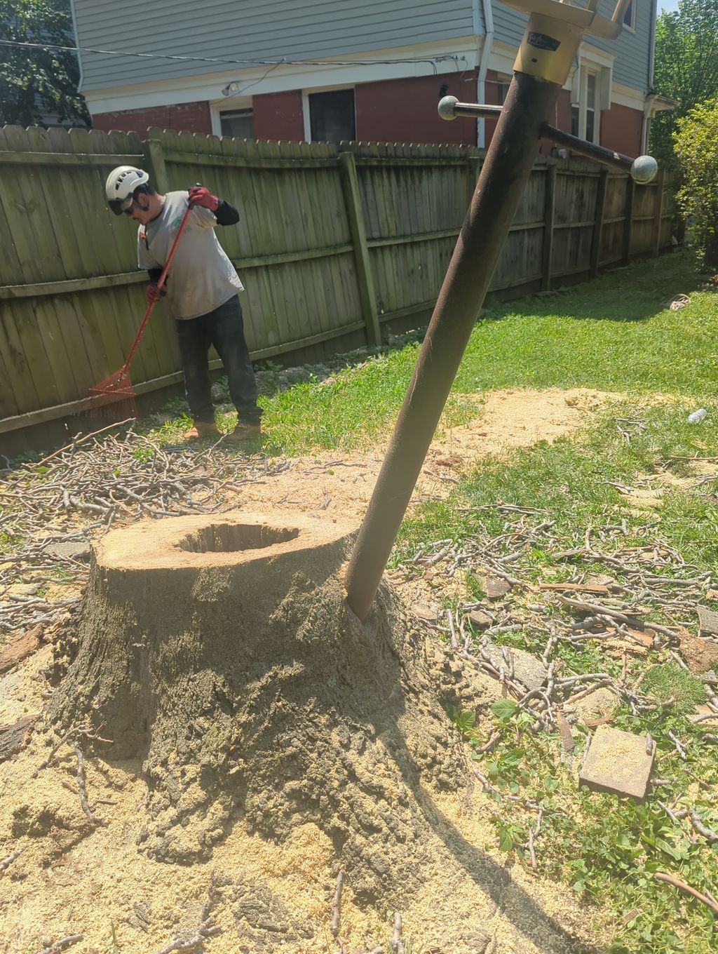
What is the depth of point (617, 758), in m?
2.195
